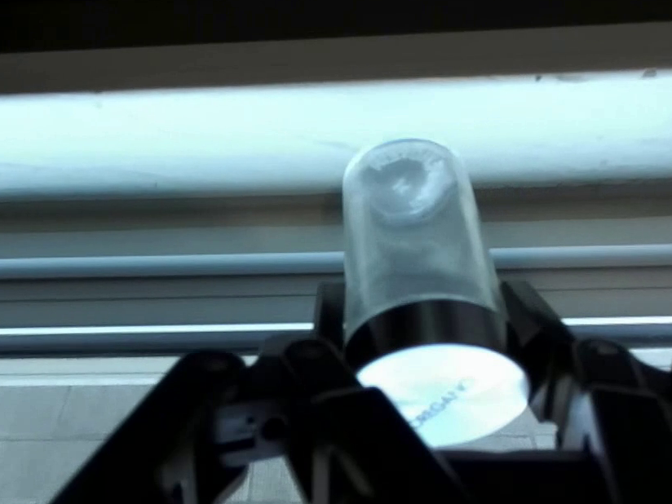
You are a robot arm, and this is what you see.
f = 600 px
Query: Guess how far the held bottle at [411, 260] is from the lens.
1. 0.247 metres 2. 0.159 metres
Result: 2
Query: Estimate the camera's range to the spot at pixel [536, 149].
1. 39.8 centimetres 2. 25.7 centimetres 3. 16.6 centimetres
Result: 2
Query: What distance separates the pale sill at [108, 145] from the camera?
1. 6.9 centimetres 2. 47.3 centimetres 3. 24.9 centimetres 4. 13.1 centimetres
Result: 3
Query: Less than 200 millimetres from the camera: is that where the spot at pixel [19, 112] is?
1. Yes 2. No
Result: 2
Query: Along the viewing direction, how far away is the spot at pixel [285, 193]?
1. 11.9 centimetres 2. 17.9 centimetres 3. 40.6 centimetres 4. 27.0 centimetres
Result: 4
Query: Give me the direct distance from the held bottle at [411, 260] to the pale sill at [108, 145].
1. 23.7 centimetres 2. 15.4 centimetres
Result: 2
